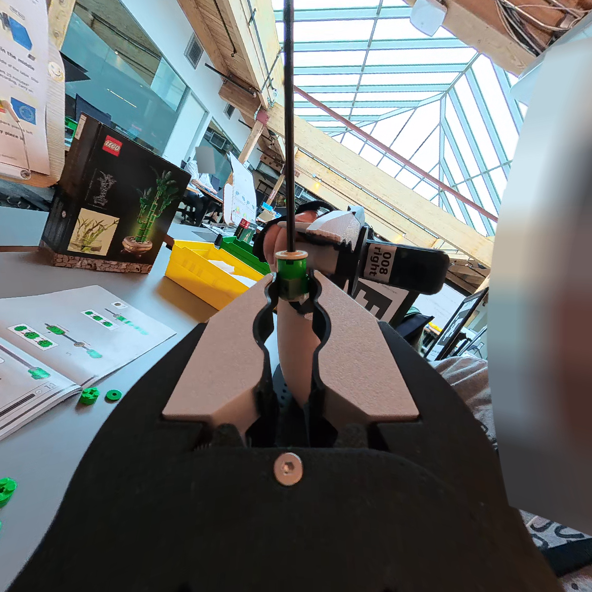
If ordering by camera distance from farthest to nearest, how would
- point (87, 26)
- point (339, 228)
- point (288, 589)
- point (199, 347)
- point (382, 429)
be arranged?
point (87, 26), point (339, 228), point (199, 347), point (382, 429), point (288, 589)

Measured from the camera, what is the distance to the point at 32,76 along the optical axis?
1.211 feet

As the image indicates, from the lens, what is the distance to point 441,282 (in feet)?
0.785

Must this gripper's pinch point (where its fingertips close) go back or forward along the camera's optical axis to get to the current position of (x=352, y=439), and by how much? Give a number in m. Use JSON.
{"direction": "back", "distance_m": 0.095}

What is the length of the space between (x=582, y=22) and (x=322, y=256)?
237.6cm

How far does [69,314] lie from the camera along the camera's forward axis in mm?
371

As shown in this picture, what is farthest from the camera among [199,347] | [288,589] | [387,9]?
[387,9]

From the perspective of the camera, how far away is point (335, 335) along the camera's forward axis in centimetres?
8.9

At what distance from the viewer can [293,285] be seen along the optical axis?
0.132m

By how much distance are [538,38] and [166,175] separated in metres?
2.753

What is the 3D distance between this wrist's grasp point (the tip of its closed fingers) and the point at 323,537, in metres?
0.124

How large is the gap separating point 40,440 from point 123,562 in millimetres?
293

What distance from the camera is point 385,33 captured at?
15.595 ft

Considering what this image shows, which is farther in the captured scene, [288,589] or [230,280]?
[230,280]

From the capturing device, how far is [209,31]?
16.142ft

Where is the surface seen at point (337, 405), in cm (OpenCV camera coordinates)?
(1.1, 3.0, 6.8)

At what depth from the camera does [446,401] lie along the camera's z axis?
0.067 metres

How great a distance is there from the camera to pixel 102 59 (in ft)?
12.175

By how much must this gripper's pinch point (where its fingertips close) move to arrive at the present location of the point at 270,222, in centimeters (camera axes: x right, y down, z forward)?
(-2.4, -5.7, 8.7)

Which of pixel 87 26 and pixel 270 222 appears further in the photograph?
pixel 87 26

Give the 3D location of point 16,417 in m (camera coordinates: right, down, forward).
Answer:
(-0.253, 0.110, 0.225)

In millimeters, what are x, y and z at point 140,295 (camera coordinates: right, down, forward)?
(-326, -2, 521)

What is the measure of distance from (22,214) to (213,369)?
0.768 meters

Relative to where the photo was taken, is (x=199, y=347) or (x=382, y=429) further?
(x=199, y=347)

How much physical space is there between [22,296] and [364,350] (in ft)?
1.621

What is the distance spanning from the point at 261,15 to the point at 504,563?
6.375 m

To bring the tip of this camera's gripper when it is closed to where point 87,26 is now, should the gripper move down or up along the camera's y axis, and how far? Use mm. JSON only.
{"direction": "up", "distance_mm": 3612}
